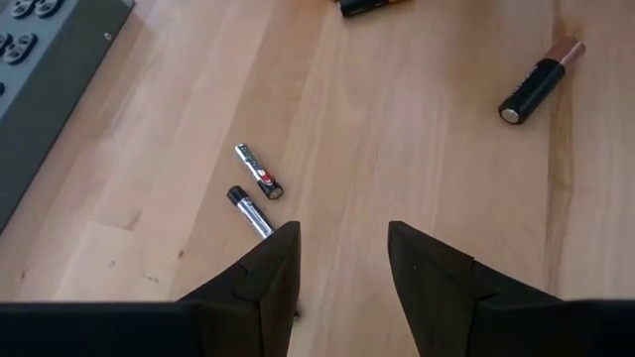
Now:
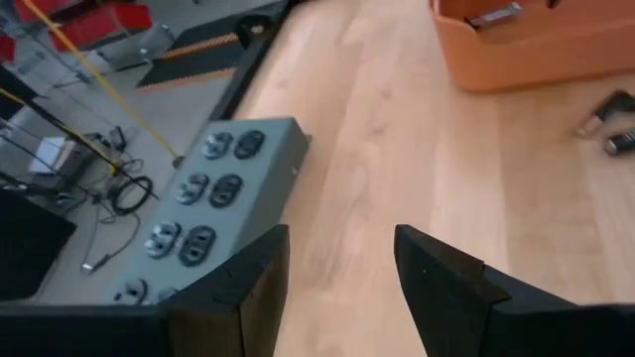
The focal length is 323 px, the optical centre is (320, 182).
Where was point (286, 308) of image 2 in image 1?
[76, 155]
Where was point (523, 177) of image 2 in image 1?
[277, 36]
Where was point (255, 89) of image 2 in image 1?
out of view
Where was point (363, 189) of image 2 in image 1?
[159, 52]
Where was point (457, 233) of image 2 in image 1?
[213, 88]
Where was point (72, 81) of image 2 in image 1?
out of view
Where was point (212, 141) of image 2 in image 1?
[22, 1]
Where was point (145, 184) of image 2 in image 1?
hidden
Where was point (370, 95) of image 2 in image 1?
out of view
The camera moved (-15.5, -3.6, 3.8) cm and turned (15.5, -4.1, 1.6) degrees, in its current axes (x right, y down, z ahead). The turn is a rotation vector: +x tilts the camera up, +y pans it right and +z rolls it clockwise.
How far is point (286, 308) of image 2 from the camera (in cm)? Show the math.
Match in image 1: (76, 155)
Lens distortion: small
Corrected for the turn = (76, 155) rotated by (-15.5, 4.1, -1.6) degrees = (107, 249)
Parallax in x = 107 - 286 = -179 px
Pixels from centre = 107 - 320 = -213 px
Depth = (focal length * move right - pixels from centre * move ahead) / parallax = (323 * (-15.5) - (-213) * 3.8) / (-179) = (-5006.5 - (-809.4)) / (-179) = -4197.1 / (-179) = 23.4 cm
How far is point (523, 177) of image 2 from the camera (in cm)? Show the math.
Match in image 1: (277, 36)
Lens distortion: small
Corrected for the turn = (277, 36) rotated by (-15.5, 4.1, -1.6) degrees = (300, 133)
Parallax in x = 300 - 523 = -223 px
Pixels from centre = 300 - 320 = -20 px
Depth = (focal length * move right - pixels from centre * move ahead) / parallax = (323 * (-15.5) - (-20) * 3.8) / (-223) = (-5006.5 - (-76)) / (-223) = -4930.5 / (-223) = 22.1 cm
